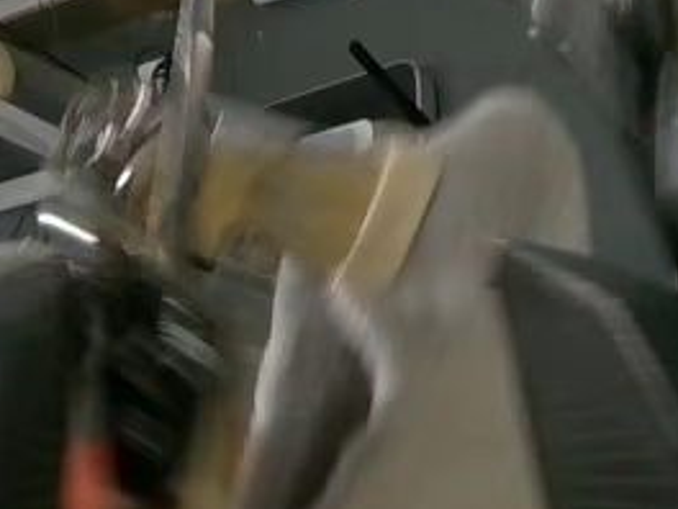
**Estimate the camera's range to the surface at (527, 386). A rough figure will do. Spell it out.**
ten centimetres

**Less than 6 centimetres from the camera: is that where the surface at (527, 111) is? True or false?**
false

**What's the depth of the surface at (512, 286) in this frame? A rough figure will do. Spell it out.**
ten centimetres

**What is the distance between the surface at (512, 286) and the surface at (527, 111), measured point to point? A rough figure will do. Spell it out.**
four centimetres

